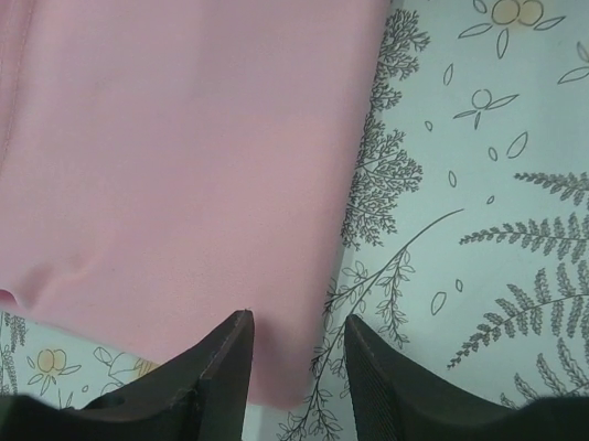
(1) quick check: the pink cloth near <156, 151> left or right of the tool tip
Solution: Left
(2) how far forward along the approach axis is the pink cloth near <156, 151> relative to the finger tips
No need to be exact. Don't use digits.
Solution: Seventy-two millimetres
